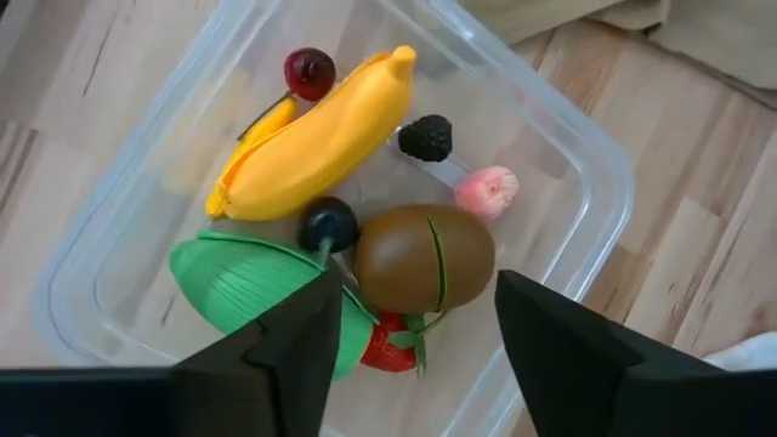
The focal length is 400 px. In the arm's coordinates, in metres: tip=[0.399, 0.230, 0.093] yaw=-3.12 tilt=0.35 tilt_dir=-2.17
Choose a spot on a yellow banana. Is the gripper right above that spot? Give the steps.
Yellow banana: at (293, 165)
Going straight down, the gripper lands at: (386, 257)
Offset right in the picture ~ -0.038 m
Offset up in the picture ~ 0.039 m
Picture right, in the arm's axes = (cos(yaw), sin(yaw)) = (cos(-3.12), sin(-3.12)) = (-1.000, -0.022)
Picture up, in the arm's axes = (-sin(yaw), cos(yaw)) = (0.022, -1.000)
Move = offset right * picture right + offset up * picture up = -0.038 * (-1.000, -0.022) + 0.039 * (0.022, -1.000) = (0.039, -0.038) m
Goal = tip + move = (0.399, 0.230) + (0.039, -0.038) = (0.438, 0.192) m
Distance to move = sqrt(0.039**2 + (-0.038)**2) = 0.054 m
Lined up (within 0.02 m)? 0.054 >= 0.02, so no
